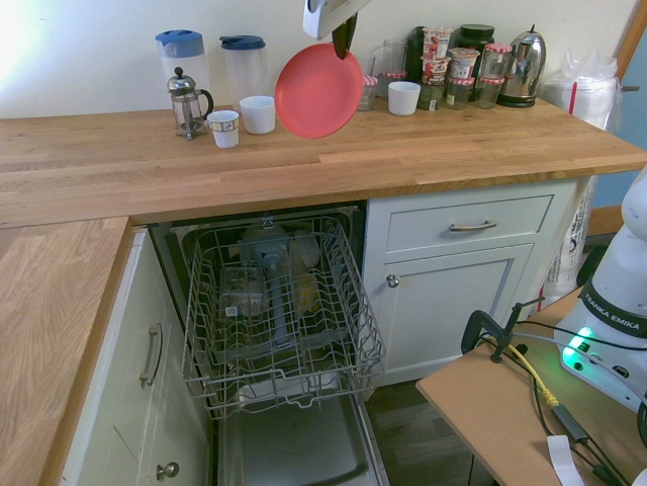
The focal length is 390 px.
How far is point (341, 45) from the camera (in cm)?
76.6
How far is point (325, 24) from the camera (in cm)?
66.0
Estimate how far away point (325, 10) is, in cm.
63.4
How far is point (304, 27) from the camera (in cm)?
67.1
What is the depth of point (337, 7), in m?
0.657
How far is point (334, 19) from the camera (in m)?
0.672
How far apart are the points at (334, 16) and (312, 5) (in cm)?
5.3
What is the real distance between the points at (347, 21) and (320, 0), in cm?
11.6
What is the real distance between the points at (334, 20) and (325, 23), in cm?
2.6
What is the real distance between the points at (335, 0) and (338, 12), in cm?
2.9
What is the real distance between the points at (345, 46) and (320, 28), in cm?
12.7
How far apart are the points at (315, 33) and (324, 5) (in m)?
0.047
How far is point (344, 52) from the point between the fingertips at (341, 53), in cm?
1.8
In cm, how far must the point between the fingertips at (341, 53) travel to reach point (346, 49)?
1.9
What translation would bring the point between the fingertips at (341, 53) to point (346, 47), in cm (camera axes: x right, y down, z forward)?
0.9, -0.1, -2.2
